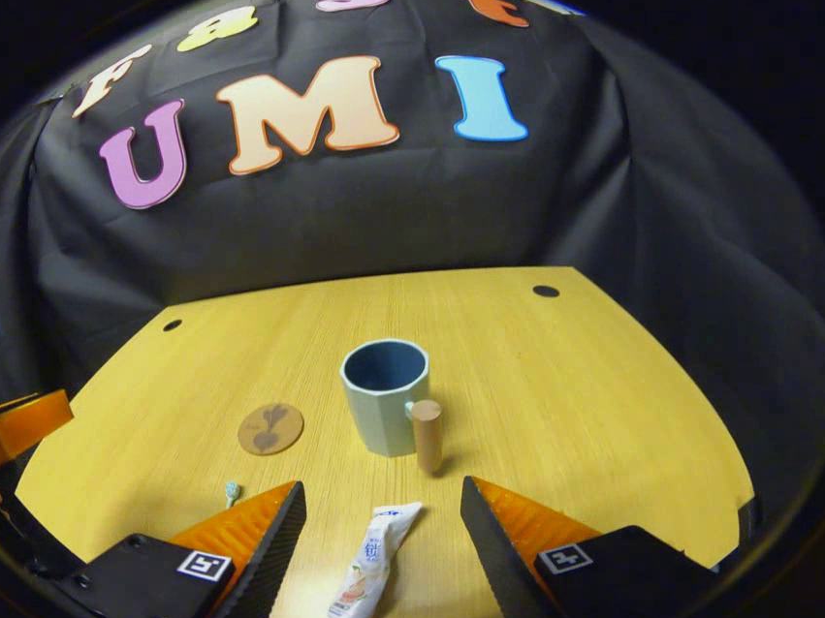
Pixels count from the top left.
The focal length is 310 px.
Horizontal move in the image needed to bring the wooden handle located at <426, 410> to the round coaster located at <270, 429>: left.
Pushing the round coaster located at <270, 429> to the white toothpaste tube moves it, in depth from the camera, closer
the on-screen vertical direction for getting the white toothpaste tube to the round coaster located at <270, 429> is up
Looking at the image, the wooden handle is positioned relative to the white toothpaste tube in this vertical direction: up.
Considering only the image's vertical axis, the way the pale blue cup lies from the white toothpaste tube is up.
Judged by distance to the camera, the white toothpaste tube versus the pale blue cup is closer.
